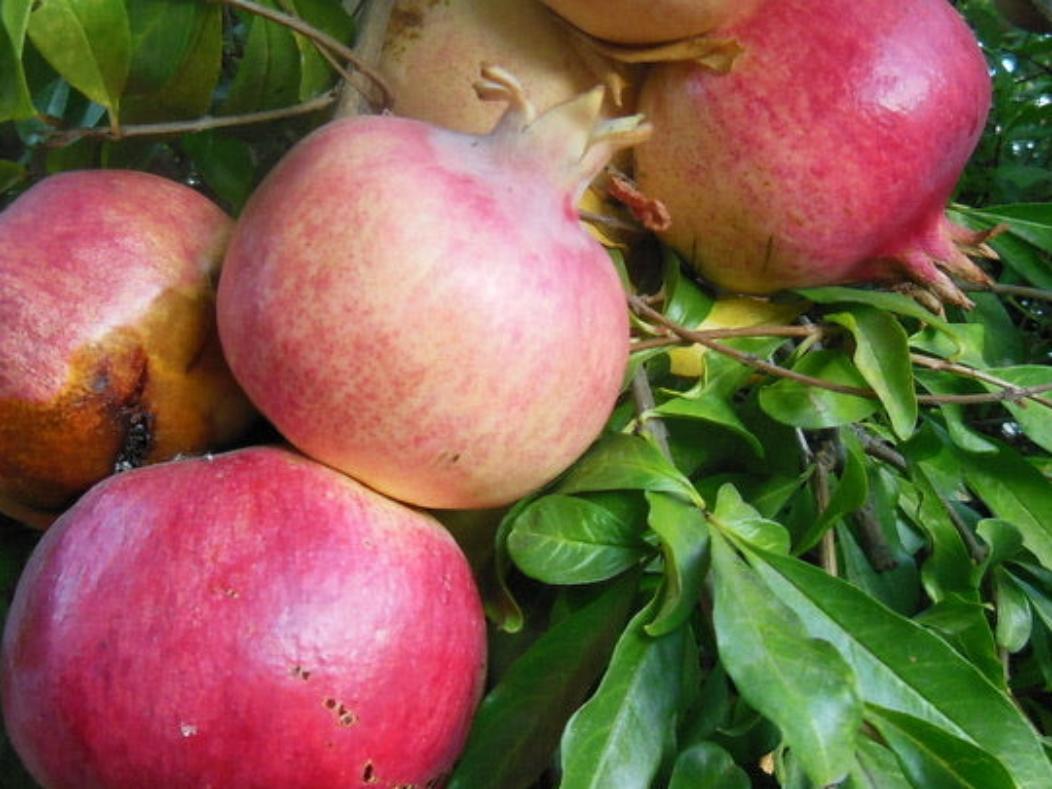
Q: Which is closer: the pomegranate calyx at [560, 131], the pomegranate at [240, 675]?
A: pomegranate
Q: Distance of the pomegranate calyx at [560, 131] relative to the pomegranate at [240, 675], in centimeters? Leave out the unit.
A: 11.5
